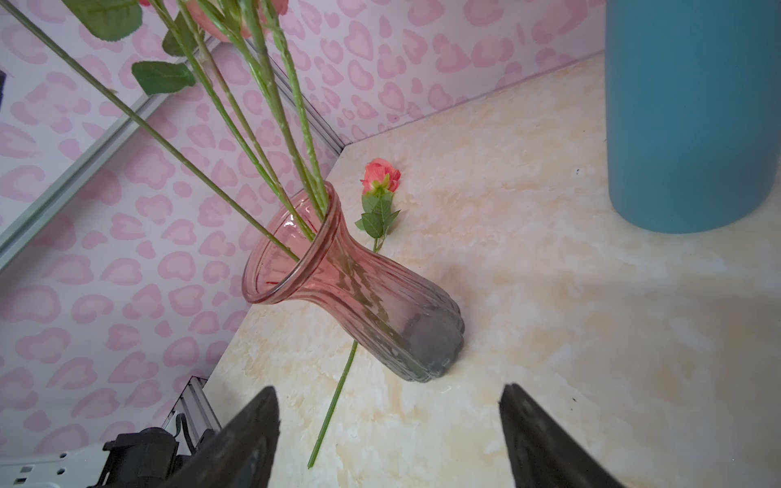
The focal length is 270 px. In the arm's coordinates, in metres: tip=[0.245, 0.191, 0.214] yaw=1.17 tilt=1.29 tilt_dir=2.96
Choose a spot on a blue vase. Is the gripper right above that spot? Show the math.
Blue vase: pixel (692, 55)
Spot straight below the gripper: (542, 462)
Error right in the image ≈ 0.167 m
Error up in the image ≈ 0.139 m
Image right, in the arm's axes = (cos(yaw), sin(yaw)) = (cos(1.17), sin(1.17)) = (0.390, 0.921)
Image up, in the arm's axes = (-sin(yaw), cos(yaw)) = (-0.921, 0.390)
Move = error right × image right + error up × image up = 0.167 × (0.390, 0.921) + 0.139 × (-0.921, 0.390) = (-0.063, 0.208) m
Target = tip + move = (0.245, 0.191) + (-0.063, 0.208) = (0.182, 0.399) m
Length of the move = √((-0.063)² + 0.208²) = 0.217 m
Lined up (within 0.02 m)? 0.217 ≥ 0.02, so no
